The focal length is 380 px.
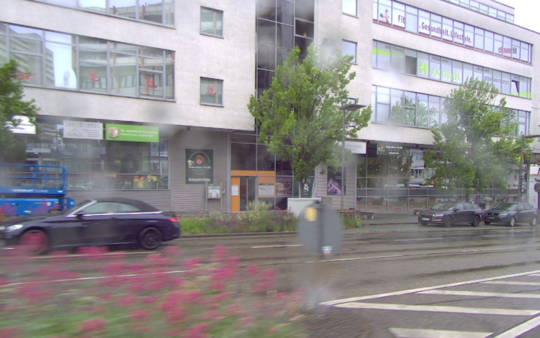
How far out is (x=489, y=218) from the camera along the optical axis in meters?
25.4

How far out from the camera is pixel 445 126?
31.7 metres

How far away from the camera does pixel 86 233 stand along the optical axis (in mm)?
9528

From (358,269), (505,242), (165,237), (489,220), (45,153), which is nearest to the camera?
(358,269)

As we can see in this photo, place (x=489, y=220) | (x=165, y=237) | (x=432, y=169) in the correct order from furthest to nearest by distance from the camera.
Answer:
(x=432, y=169), (x=489, y=220), (x=165, y=237)

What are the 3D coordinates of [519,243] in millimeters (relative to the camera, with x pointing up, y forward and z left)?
(-2552, 13664, -8813)

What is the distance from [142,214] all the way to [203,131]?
635 inches

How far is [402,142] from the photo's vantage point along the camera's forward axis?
3590 cm

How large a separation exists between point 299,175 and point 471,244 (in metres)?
12.5

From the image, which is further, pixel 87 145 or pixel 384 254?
pixel 87 145

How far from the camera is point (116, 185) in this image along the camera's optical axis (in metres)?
23.0

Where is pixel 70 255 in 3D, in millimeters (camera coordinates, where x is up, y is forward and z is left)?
(-2054, 9099, 4995)

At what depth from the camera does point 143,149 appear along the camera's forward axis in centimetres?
2405

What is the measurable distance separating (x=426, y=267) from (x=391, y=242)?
178 inches

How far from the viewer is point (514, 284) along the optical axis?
6762 mm

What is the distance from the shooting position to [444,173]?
32.9 meters

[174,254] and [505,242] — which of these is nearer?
[174,254]

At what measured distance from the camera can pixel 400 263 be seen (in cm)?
835

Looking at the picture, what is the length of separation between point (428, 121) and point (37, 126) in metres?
29.2

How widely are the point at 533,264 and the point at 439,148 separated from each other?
26754 millimetres

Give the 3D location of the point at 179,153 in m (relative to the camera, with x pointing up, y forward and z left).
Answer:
(0.99, 25.09, 6.11)

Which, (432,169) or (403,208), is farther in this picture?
(403,208)

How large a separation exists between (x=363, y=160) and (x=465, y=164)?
793cm
